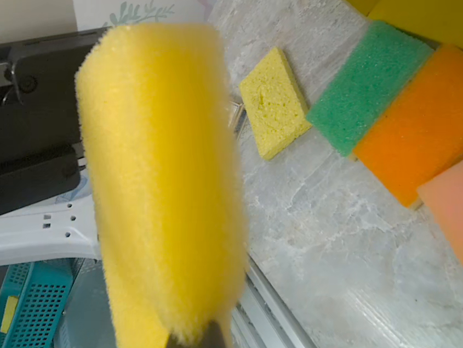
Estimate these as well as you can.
**Question:** depth of the tan-yellow sponge near (152,74)
A. 3 inches B. 6 inches
**Answer:** A

**Question:** Before the grasp: does the green sponge near (389,56) fit within a 5 inches grip aperture?
A. No B. Yes
**Answer:** B

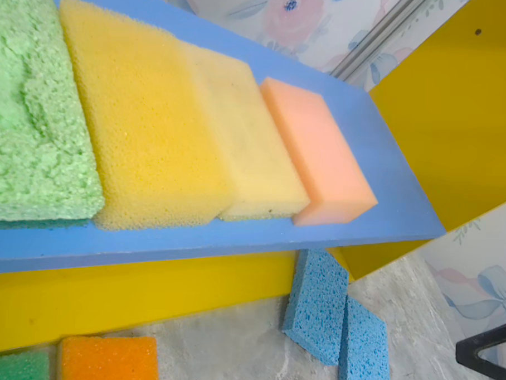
**Question:** depth of the yellow sponge near (167,184)
A. 42 inches B. 23 inches C. 7 inches D. 12 inches
**Answer:** C

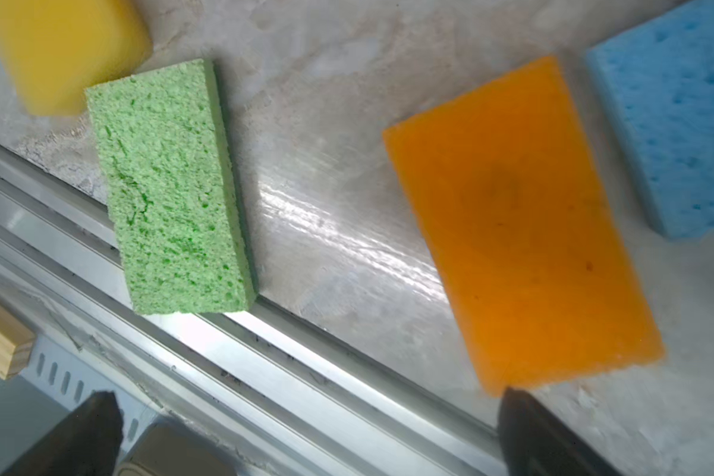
**Question:** depth of the green sponge near (158,124)
A. 8 inches B. 4 inches
**Answer:** A

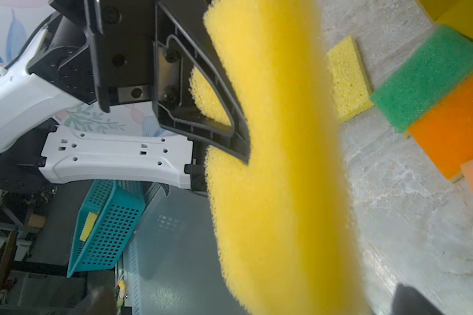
**Question:** depth of the pale yellow sponge near (346,67)
A. 8 inches B. 40 inches C. 18 inches D. 4 inches
**Answer:** C

